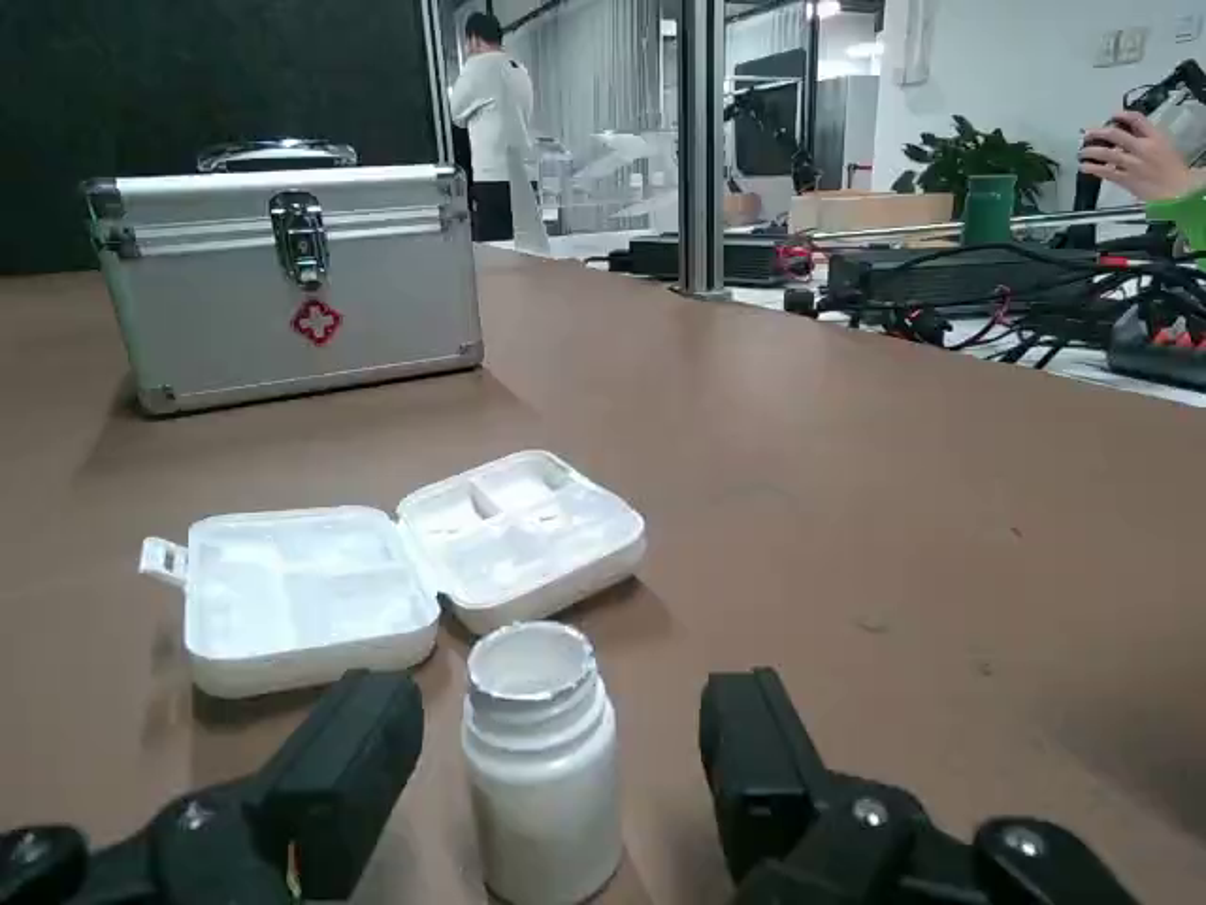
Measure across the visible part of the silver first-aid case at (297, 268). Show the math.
Real span ≈ 24.3 cm
Edge pixels: (112, 297), (471, 242)
Span in the image = √((471 − 112)² + (297 − 242)²) = 363 px
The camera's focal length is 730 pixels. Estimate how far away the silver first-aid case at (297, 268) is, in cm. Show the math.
Distance from the camera = focal length × real span / span in the image = 730 × 24.3 / 363 = 48.9 cm
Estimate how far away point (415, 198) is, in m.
0.53
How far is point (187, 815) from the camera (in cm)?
9.8
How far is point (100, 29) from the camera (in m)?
1.44
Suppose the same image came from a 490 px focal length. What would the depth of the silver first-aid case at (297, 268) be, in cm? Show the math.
Distance from the camera = focal length × real span / span in the image = 490 × 24.3 / 363 = 32.8 cm
